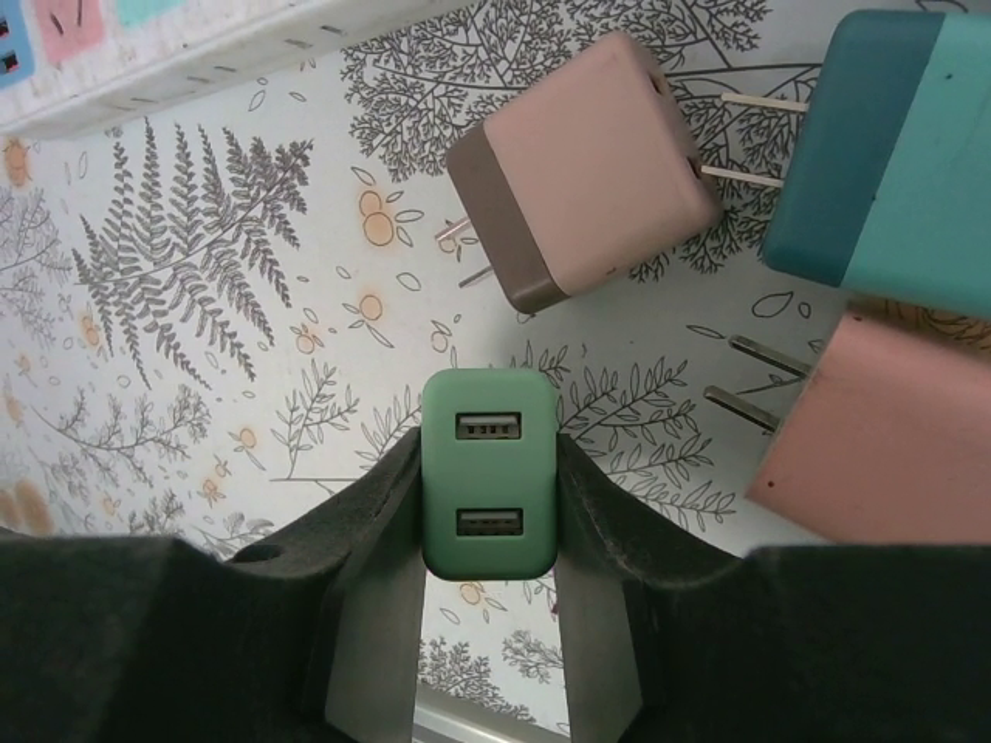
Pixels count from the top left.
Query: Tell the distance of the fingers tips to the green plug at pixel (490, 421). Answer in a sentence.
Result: The distance from the fingertips to the green plug at pixel (490, 421) is 3.4 cm.
